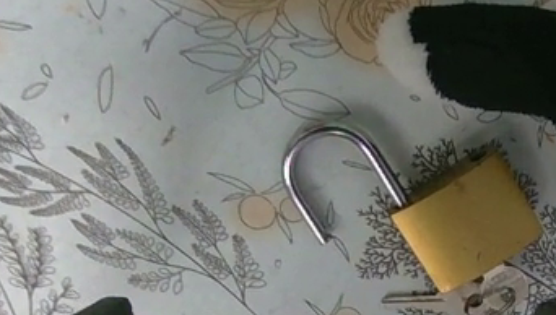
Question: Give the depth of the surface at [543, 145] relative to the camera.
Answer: I'd estimate 20.9 centimetres.

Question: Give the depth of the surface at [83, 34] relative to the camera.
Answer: I'd estimate 20.0 centimetres.

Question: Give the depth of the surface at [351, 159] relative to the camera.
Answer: I'd estimate 21.0 centimetres.

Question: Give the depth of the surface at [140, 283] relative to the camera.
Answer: I'd estimate 21.8 centimetres.

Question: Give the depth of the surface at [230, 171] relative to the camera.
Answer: I'd estimate 21.0 centimetres.

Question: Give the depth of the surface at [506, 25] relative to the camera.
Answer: I'd estimate 16.8 centimetres.

